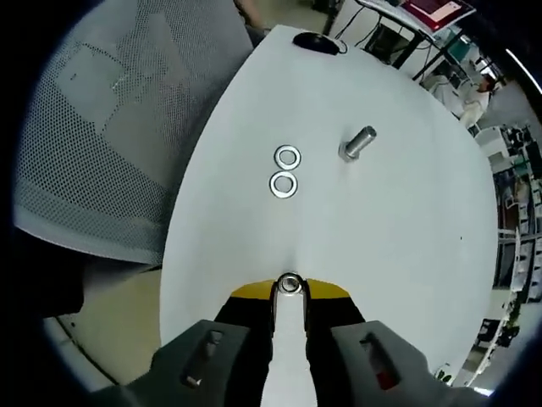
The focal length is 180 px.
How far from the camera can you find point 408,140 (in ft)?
0.95

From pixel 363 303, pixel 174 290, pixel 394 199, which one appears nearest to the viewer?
pixel 174 290

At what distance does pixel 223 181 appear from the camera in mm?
218

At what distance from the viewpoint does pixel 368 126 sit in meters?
0.19

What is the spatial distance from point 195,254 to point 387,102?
46.1 cm

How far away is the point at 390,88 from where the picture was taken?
0.32 metres

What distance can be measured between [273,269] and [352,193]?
149 millimetres

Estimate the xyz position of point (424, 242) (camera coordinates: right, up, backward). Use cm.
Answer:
(26.3, -7.4, -25.0)

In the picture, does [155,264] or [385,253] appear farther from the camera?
[385,253]

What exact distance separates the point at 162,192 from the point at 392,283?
374 mm

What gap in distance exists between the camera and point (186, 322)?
173 millimetres

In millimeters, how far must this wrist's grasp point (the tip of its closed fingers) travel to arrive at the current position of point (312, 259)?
93

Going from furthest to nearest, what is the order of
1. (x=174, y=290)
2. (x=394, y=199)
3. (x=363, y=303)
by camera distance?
(x=394, y=199) → (x=363, y=303) → (x=174, y=290)

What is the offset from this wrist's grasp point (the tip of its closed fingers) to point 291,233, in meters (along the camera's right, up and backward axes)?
(0.000, 0.017, -0.090)

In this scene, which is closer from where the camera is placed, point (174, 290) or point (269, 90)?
point (174, 290)

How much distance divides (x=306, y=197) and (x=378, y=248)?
0.13 m

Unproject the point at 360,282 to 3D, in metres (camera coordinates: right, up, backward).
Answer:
(0.109, -0.114, -0.218)

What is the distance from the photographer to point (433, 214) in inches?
10.47

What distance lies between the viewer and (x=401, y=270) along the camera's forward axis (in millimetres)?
231

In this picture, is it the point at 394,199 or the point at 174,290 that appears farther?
the point at 394,199

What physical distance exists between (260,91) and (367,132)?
186mm

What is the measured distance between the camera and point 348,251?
22.4 centimetres

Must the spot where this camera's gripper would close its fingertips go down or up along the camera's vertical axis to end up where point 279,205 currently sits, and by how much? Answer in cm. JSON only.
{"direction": "up", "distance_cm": 5.1}

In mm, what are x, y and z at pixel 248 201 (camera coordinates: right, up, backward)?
(-42, 1, -218)

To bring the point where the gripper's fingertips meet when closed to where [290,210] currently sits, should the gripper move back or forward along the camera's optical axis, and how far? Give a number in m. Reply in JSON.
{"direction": "forward", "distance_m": 0.095}

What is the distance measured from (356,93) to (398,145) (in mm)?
132

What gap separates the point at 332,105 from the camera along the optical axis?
271 mm
